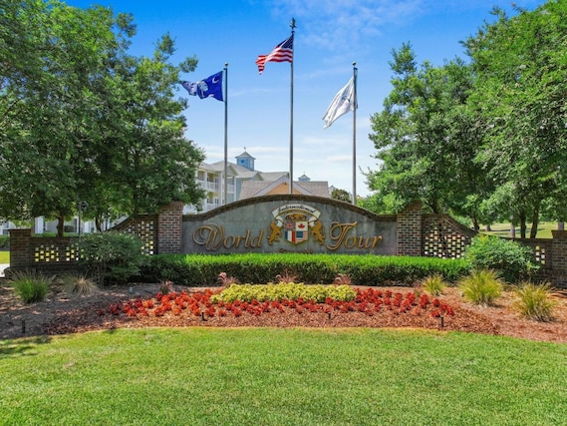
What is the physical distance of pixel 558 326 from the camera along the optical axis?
6067mm

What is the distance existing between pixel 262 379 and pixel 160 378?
111cm

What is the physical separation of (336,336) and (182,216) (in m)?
7.77

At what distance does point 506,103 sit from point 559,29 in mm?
1799

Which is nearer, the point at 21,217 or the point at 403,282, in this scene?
the point at 403,282

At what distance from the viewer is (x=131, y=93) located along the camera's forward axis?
1306cm

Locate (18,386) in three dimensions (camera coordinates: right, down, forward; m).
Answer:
(-2.77, 1.81, 4.04)

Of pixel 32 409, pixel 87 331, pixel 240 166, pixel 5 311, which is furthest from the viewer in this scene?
pixel 240 166

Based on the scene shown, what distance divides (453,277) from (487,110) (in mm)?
4502

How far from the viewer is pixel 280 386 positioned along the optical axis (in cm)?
395

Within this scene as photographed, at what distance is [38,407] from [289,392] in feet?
7.72

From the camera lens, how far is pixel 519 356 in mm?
4749

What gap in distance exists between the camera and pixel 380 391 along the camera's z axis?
12.4 feet

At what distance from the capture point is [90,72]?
36.8 ft

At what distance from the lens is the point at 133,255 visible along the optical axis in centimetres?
978

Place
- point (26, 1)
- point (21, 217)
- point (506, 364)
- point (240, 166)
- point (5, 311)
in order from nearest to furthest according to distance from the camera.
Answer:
point (506, 364) → point (5, 311) → point (26, 1) → point (21, 217) → point (240, 166)

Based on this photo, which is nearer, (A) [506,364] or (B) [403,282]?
(A) [506,364]

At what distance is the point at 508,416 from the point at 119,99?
42.1 ft

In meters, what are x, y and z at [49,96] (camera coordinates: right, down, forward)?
(-5.71, -2.85, 9.43)

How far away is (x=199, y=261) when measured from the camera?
33.2 ft

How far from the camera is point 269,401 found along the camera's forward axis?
363 cm

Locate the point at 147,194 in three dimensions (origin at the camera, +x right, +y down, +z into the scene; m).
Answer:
(-4.48, -0.63, 12.69)

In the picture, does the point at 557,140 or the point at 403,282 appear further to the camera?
the point at 403,282
